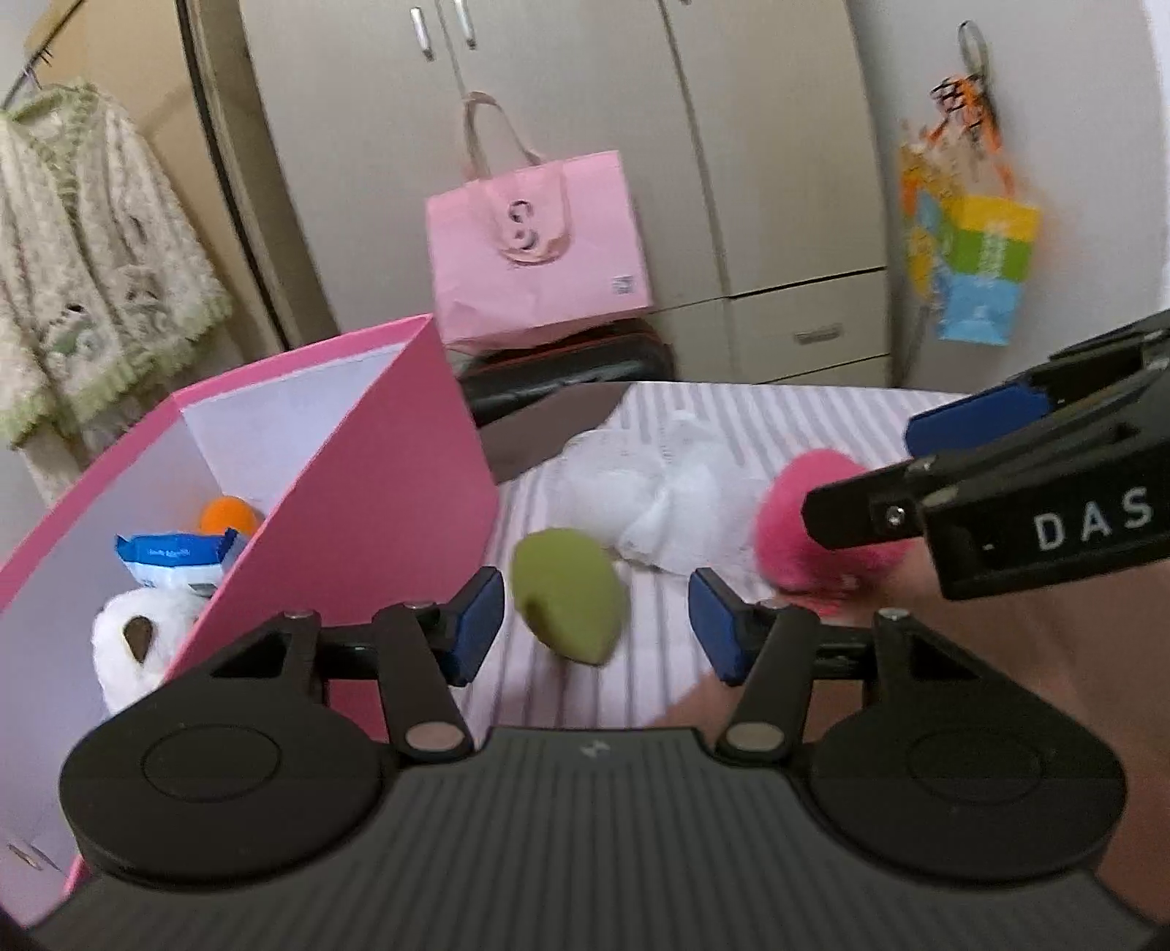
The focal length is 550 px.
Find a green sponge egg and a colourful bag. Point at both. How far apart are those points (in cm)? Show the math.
Green sponge egg: at (567, 586), depth ≈ 19.5 cm
Colourful bag: at (538, 259), depth ≈ 76.5 cm
Gap in the image plane ≈ 33.8 cm
Depth gap = 76.5 − 19.5 = 57.0 cm
Distance = √(gap in the image plane² + depth gap²) = √(33.8² + 57.0²) = 66.3 cm
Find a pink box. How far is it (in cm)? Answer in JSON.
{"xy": [351, 437], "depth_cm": 16.7}
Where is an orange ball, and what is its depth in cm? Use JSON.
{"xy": [225, 513], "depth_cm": 28.7}
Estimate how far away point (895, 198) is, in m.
0.825
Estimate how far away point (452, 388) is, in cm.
26.0
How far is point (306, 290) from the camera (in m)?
1.065
